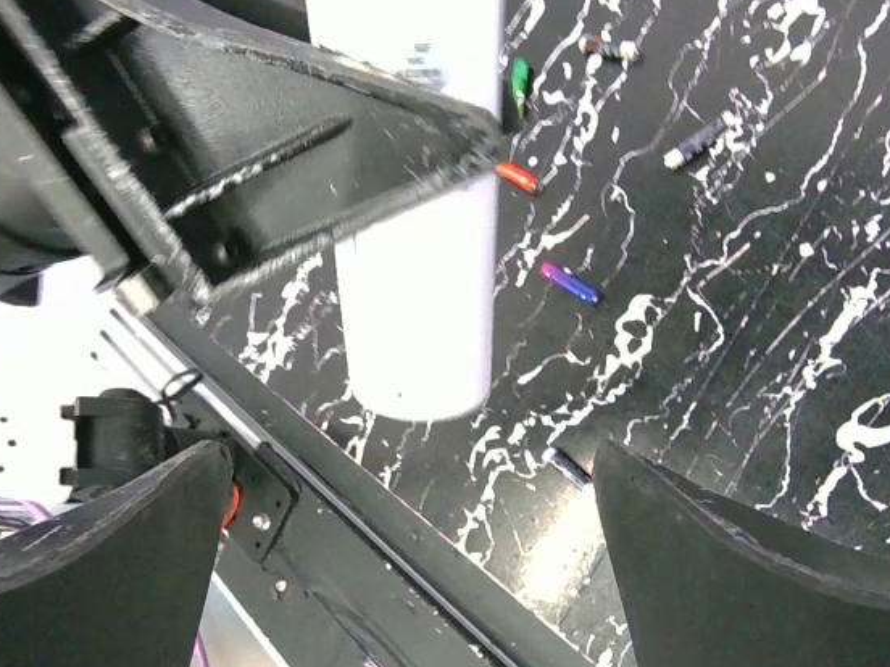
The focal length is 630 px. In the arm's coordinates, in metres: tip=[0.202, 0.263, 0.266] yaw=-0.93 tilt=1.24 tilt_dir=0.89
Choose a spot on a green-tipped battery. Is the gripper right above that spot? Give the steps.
Green-tipped battery: at (519, 71)
Where the gripper would land: (695, 515)
Offset right in the image ≈ -0.075 m
Offset up in the image ≈ 0.321 m
Image right, in the arm's axes = (cos(yaw), sin(yaw)) = (cos(-0.93), sin(-0.93)) = (0.598, -0.802)
Image up, in the arm's axes = (-sin(yaw), cos(yaw)) = (0.802, 0.598)
Move = offset right × image right + offset up × image up = -0.075 × (0.598, -0.802) + 0.321 × (0.802, 0.598) = (0.213, 0.252) m
Goal = tip + move = (0.202, 0.263) + (0.213, 0.252) = (0.415, 0.515) m
Length of the move = √(0.213² + 0.252²) = 0.330 m
Lined up (within 0.02 m)? 0.330 ≥ 0.02, so no
